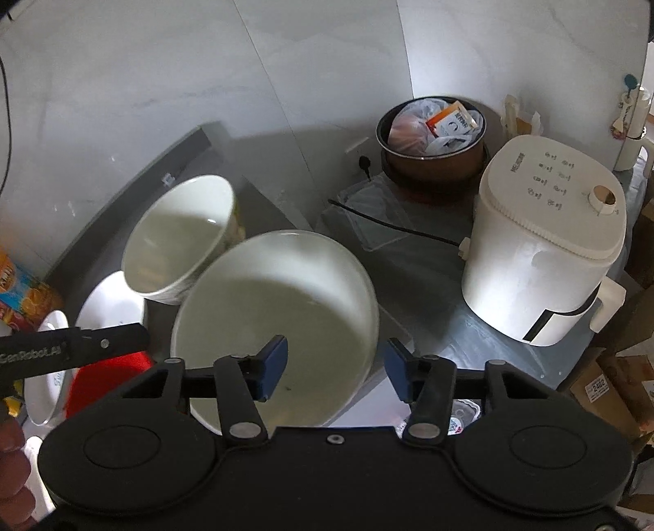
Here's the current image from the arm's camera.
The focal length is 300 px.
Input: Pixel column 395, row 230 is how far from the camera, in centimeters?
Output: around 60.9cm
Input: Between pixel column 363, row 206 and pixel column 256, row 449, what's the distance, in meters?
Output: around 0.651m
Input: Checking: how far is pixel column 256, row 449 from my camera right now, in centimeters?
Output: around 5.0cm
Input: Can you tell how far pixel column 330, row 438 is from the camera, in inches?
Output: around 2.2in
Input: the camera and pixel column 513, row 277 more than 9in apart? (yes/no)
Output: yes
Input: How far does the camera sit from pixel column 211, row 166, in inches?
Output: around 19.0in
